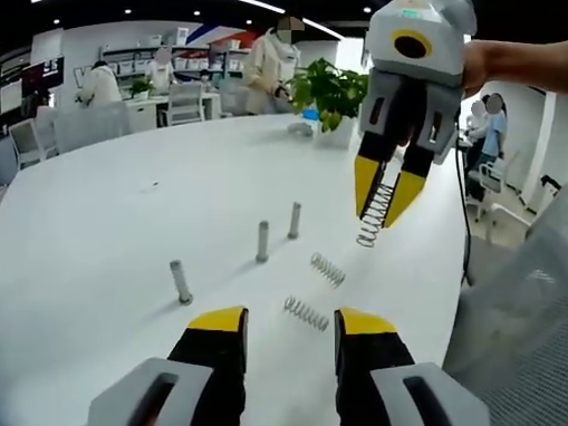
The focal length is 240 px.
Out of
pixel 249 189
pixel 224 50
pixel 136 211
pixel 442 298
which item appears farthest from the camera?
pixel 224 50

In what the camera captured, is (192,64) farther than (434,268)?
Yes

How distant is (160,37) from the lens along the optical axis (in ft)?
11.989

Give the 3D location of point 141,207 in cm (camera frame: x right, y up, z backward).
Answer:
(-27.0, 0.7, -38.8)

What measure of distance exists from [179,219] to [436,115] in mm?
384

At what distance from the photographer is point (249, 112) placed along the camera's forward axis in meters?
1.661

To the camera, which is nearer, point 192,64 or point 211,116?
point 211,116

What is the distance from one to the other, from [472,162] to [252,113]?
276.4 cm

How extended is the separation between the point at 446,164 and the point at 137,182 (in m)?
1.228

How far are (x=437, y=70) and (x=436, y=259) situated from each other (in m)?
0.316

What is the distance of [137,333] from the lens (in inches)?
7.43

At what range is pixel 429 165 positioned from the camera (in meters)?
0.148

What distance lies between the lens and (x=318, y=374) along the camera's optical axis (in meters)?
0.182

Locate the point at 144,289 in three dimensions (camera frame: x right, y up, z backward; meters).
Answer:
(-0.170, -0.094, -0.240)

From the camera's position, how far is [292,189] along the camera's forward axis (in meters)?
0.509

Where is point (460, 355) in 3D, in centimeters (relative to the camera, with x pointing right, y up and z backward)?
(20.4, -17.3, -18.1)

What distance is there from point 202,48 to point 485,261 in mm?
6166

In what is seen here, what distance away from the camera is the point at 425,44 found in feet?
0.333

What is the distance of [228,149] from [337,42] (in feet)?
20.624

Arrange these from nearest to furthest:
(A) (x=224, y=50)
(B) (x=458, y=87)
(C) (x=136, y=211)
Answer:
(B) (x=458, y=87), (C) (x=136, y=211), (A) (x=224, y=50)

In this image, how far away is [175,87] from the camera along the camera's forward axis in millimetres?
2421

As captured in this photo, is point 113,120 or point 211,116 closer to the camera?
point 113,120

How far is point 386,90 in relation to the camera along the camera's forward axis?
0.532 feet
